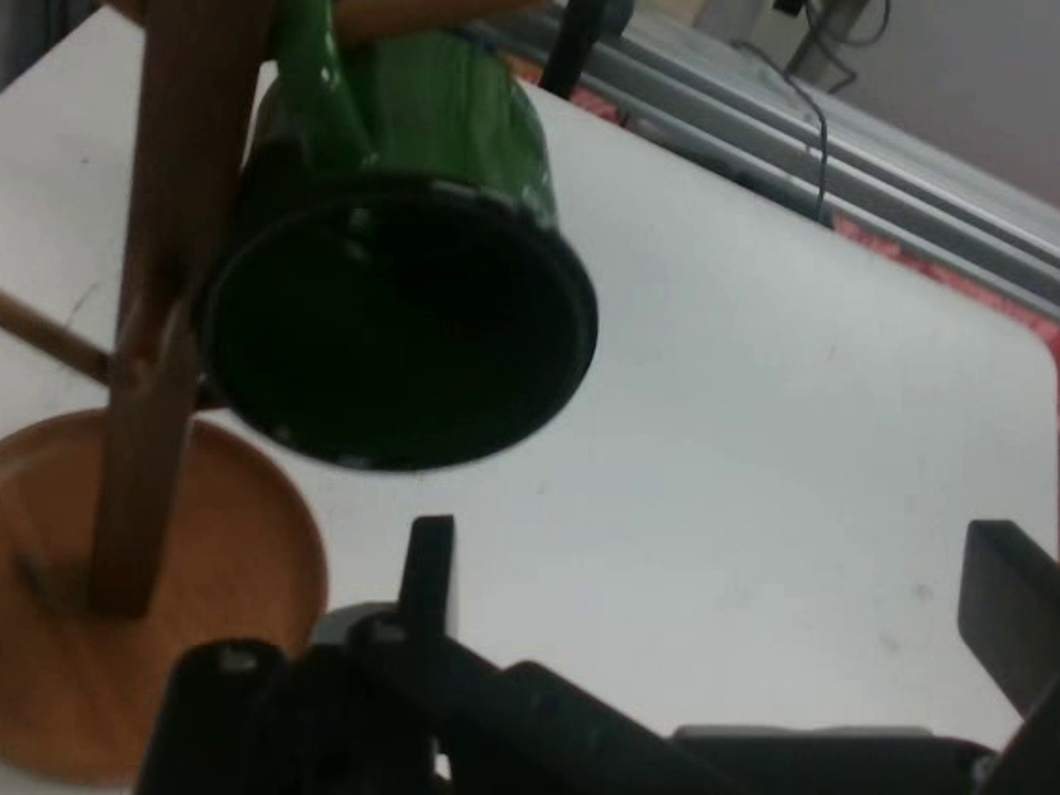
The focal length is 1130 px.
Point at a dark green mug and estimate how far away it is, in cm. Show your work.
Pixel: (397, 314)
Endpoints: (363, 467), (467, 42)
Size in pixels = √((467 - 363)² + (467 - 42)²) = 438 px
Real size ≈ 11.0 cm
Distance from the camera = focal length × real size / size in pixels = 1130 × 11.0 / 438 = 28.4 cm
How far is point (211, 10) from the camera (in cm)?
22.5
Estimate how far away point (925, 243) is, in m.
0.948
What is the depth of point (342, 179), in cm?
23.6
